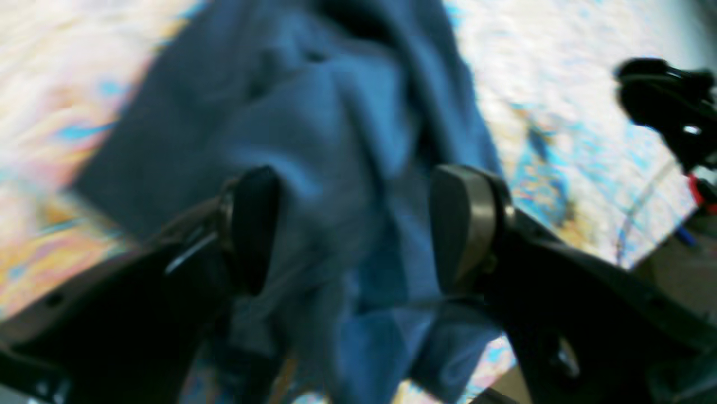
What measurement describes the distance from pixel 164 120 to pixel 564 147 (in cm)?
40.4

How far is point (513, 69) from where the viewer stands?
338 millimetres

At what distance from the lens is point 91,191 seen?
6.53 inches

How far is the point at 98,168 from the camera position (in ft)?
0.55

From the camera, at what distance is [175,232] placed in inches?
2.93

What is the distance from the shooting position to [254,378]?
7.48 inches

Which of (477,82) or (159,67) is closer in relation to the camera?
(159,67)

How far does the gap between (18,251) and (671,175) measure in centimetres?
76.0

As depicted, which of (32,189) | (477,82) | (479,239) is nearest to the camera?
(479,239)

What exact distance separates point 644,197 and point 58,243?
637mm

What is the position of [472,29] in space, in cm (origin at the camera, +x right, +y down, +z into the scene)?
(11.4, -18.3, 31.6)

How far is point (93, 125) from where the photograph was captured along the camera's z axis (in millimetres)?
170

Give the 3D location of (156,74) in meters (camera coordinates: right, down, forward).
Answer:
(-0.125, -0.079, 0.183)

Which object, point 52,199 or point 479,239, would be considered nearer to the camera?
point 479,239

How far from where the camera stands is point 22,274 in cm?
15.0

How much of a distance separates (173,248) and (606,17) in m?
0.63

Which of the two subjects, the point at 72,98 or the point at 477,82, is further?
the point at 477,82

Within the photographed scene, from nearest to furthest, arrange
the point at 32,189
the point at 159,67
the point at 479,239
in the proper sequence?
the point at 479,239 → the point at 32,189 → the point at 159,67

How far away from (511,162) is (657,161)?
34.6 centimetres

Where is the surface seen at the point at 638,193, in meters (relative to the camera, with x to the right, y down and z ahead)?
(0.395, -0.017, 0.432)

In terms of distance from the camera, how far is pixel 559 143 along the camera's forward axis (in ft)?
1.18

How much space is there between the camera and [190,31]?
189 millimetres

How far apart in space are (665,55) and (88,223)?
0.83 metres
